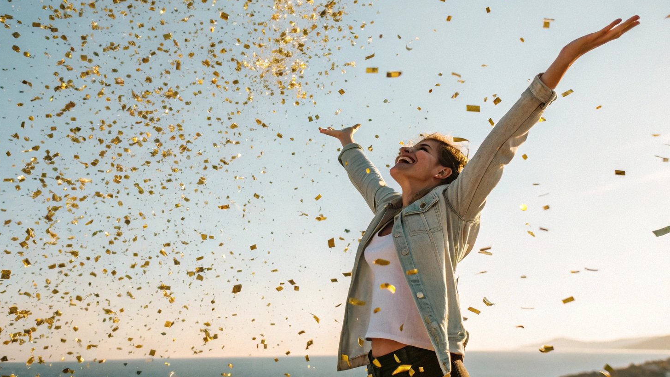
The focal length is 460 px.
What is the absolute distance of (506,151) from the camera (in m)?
3.00

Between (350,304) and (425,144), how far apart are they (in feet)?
5.01

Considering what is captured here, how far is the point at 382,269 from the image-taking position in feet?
11.3

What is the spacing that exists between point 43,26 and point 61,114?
42.6 inches

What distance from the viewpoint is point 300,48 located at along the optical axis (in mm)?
6012

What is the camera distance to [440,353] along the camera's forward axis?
2.81 metres

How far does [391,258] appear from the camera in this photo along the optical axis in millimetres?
3433

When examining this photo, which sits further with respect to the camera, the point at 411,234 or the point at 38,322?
the point at 38,322

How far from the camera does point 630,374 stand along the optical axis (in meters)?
62.9

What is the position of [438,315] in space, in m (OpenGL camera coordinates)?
(0.67, -0.83, -2.99)

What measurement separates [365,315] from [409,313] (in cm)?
62

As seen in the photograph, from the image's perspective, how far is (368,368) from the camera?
10.6 ft

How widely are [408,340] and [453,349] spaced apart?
11.2 inches

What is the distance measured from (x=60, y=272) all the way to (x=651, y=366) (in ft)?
237

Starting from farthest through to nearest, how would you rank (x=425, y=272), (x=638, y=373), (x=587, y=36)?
(x=638, y=373) > (x=425, y=272) > (x=587, y=36)

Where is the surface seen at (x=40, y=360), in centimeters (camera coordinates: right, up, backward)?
(-345, -202, -545)

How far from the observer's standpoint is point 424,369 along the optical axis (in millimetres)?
2857

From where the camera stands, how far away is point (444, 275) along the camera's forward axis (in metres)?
3.22

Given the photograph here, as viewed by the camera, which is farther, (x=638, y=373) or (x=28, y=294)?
(x=638, y=373)

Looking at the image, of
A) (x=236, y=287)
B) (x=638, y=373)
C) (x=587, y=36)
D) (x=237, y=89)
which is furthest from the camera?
(x=638, y=373)

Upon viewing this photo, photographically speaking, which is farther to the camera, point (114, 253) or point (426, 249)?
point (114, 253)

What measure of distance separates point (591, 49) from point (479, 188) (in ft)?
3.48

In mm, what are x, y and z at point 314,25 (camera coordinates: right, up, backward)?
(-251, 2083, -5925)
